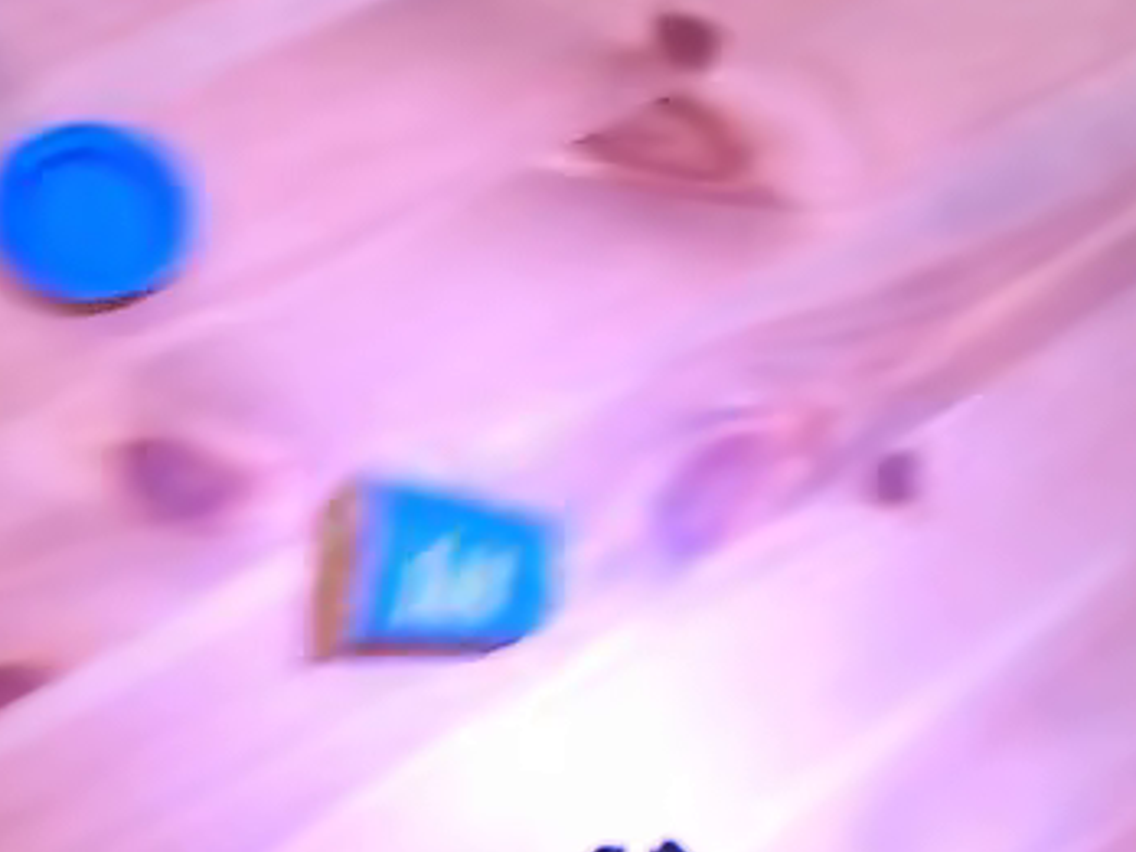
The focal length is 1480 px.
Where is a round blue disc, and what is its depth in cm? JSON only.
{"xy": [86, 210], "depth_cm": 28.6}
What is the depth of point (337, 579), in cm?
27.9
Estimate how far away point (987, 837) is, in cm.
30.4
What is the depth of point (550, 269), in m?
0.31
